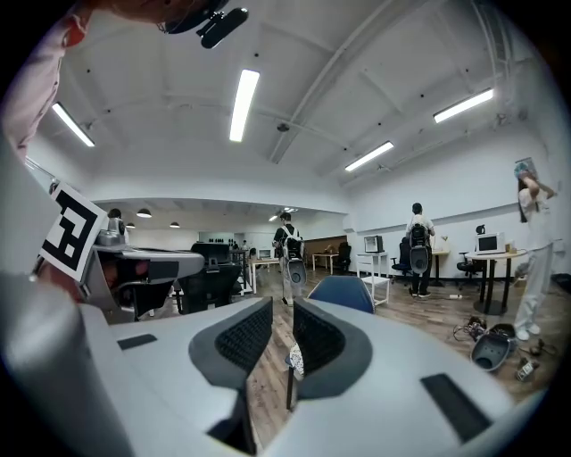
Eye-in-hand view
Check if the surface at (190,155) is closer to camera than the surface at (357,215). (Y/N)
Y.
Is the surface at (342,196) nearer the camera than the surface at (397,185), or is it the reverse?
The surface at (397,185).
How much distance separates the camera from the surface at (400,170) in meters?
Approximately 2.6 m.
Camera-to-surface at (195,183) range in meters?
Approximately 2.4 m.
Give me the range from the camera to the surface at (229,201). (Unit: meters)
Approximately 2.7 m.
